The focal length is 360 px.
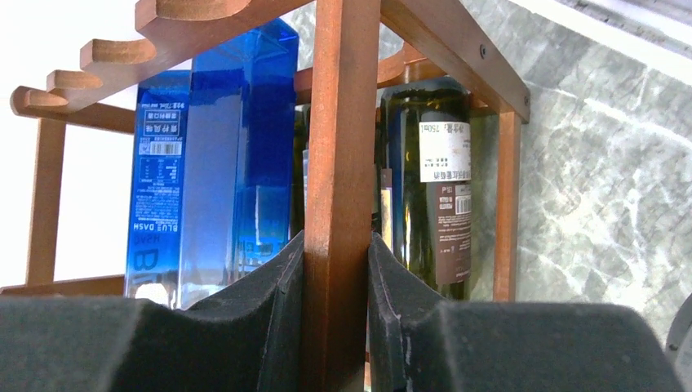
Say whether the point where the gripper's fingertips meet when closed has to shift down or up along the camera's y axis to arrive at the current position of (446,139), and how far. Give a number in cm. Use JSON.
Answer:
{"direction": "up", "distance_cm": 5.8}

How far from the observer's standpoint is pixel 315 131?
0.111m

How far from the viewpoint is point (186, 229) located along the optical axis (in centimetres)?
24.8

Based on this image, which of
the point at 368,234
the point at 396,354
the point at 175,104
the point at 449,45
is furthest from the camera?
the point at 175,104

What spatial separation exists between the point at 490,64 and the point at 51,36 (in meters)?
0.666

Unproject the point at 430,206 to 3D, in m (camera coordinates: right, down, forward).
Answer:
(0.056, 0.008, 0.256)

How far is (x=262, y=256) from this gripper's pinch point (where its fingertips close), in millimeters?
116

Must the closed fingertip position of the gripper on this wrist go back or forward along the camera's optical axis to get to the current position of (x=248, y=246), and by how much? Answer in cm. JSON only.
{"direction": "forward", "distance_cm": 9.3}

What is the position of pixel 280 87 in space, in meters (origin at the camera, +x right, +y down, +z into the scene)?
(-0.054, -0.079, 0.264)

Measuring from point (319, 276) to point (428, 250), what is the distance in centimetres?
16.0

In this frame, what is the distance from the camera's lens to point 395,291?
0.083 metres

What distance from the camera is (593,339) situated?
0.031 m

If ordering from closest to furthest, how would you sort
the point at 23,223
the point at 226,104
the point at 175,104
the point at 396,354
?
the point at 396,354
the point at 226,104
the point at 175,104
the point at 23,223

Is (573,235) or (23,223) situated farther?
(23,223)

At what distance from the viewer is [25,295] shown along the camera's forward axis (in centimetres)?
34.4

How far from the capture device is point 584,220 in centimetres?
27.6

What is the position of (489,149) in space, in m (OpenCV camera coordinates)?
(0.125, -0.041, 0.324)

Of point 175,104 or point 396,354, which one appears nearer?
point 396,354

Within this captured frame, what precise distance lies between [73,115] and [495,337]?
48.0cm

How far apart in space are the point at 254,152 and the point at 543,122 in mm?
239

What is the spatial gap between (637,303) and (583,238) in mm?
56

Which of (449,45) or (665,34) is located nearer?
(449,45)

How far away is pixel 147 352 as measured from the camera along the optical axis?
3.7cm

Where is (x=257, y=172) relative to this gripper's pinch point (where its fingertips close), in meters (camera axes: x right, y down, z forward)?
(-0.061, -0.034, 0.098)

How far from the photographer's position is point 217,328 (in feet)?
0.155

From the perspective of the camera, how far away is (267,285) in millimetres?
87
